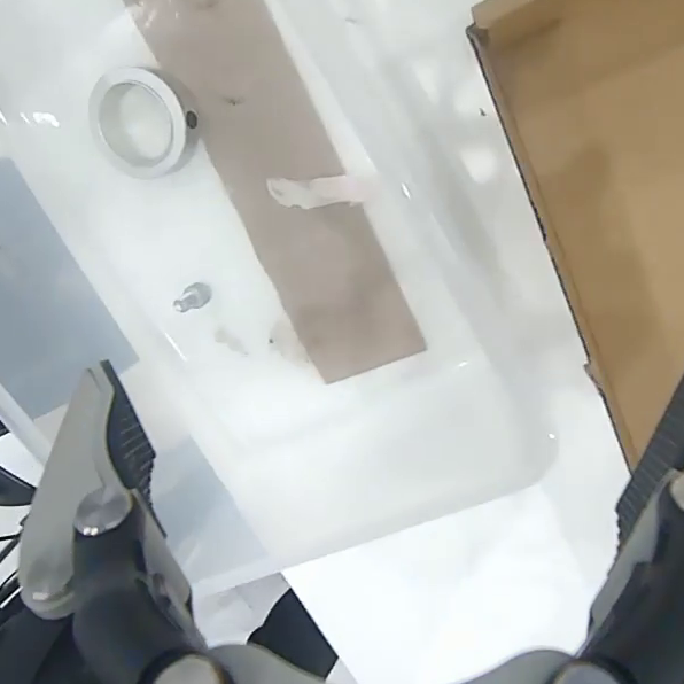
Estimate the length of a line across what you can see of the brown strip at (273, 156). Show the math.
True size ≈ 5.7 cm
Opposite edges: (222, 182), (325, 131)
Size in pixels = √((325 - 222)² + (182 - 131)²) = 115 px
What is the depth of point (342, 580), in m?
0.359
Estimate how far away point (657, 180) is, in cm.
23.4
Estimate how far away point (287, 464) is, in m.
0.328
